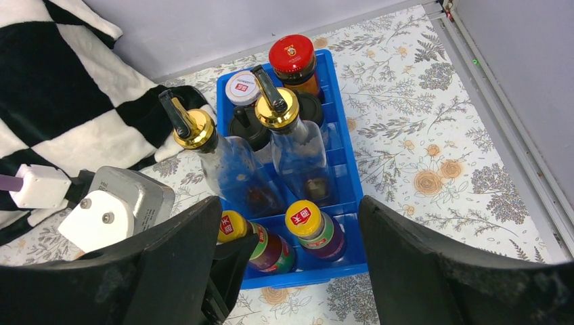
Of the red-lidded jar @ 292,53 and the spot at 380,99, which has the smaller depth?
the red-lidded jar @ 292,53
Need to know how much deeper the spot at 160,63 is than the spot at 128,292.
22.9 in
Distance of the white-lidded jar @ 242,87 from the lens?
18.2 in
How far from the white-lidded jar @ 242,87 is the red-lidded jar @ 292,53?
3.9 in
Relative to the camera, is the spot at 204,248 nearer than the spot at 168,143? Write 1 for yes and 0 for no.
1
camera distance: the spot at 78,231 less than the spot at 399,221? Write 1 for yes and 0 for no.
0
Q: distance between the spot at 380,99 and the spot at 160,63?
18.9 in
